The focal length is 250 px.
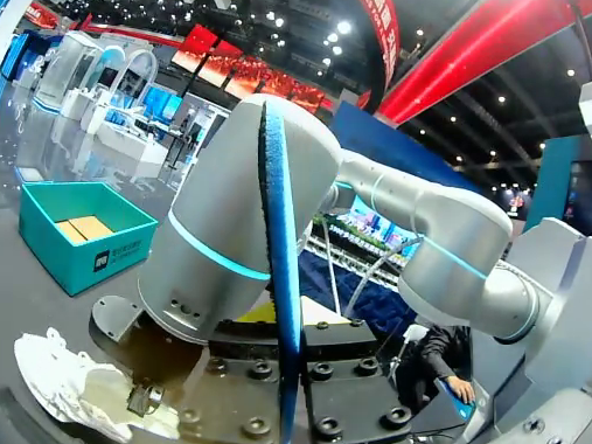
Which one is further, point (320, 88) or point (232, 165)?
point (320, 88)

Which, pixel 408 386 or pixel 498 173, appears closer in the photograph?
pixel 408 386

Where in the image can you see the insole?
(279, 281)

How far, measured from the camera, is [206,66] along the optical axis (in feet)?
18.361

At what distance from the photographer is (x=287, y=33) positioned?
15.596 feet

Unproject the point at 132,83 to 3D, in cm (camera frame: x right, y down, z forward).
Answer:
(-361.4, -293.8, 388.3)

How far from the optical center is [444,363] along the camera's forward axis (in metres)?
0.921

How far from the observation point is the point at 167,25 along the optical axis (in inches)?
187.63

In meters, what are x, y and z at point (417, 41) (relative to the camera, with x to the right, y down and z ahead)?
(2.429, -3.598, 3.531)

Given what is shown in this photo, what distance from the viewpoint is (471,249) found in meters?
0.256

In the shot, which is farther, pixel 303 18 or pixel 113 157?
pixel 303 18

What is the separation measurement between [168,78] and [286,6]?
3.857 m

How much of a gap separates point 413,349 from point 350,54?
568.6cm

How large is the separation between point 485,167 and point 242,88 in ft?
24.382

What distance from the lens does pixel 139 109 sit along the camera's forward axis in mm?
4251

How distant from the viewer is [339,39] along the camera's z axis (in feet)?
13.847

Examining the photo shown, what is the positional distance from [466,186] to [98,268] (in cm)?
298.0

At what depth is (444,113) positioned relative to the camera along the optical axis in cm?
512.2
